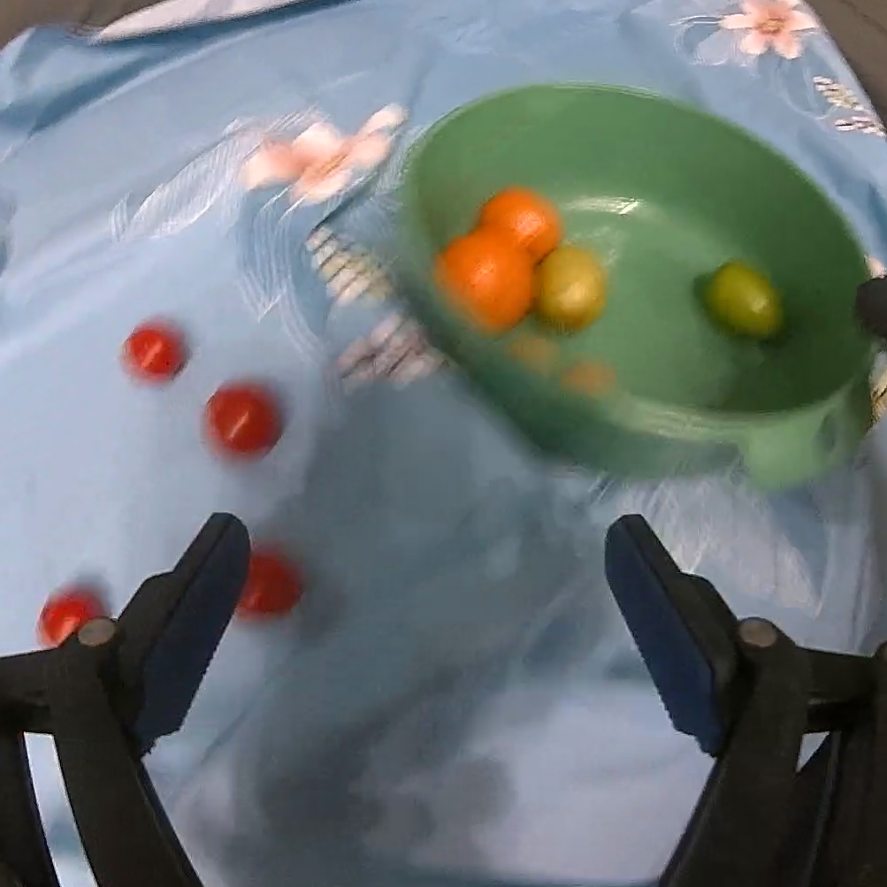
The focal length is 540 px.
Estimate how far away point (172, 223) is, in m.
0.268
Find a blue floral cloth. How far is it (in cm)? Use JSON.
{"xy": [449, 753], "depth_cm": 14.9}
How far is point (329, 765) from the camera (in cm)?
14.5
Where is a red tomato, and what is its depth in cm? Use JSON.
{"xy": [243, 413], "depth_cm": 19.9}
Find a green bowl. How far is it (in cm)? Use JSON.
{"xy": [665, 190], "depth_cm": 27.1}
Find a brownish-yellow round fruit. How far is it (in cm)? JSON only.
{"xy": [572, 286], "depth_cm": 22.6}
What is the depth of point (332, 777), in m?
0.143
